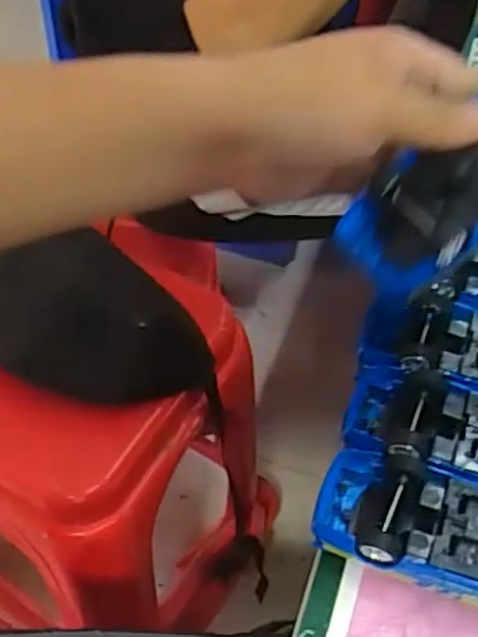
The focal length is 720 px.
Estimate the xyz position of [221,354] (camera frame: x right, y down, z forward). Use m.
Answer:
(-0.018, 0.038, 0.739)

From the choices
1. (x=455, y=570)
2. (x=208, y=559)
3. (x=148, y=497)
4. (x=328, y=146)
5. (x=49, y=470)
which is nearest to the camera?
(x=455, y=570)

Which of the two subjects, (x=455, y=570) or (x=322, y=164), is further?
(x=322, y=164)

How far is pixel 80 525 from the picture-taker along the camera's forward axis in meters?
0.592

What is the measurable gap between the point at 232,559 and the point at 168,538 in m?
0.229

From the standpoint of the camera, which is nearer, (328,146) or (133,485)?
(328,146)

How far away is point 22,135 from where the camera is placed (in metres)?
0.345

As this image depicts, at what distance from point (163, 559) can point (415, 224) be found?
0.880m

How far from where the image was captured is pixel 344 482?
1.176 ft

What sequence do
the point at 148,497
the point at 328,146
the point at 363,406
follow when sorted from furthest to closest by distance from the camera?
the point at 148,497
the point at 363,406
the point at 328,146

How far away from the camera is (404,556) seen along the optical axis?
0.312 m

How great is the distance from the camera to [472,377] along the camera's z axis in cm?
38.1

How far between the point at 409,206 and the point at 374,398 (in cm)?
10.5

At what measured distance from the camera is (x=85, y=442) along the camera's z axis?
1.989 feet

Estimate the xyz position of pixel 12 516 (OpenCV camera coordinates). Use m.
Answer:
(-0.199, 0.173, 0.608)

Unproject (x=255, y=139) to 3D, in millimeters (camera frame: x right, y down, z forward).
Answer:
(7, -77, 335)

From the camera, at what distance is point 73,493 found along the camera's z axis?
1.907 ft

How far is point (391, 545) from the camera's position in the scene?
0.310 metres

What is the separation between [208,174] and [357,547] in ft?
0.609

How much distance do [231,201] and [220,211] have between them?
0.023 meters

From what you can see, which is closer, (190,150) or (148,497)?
(190,150)

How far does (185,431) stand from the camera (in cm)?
66.5

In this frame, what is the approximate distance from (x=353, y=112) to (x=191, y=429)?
1.336 feet
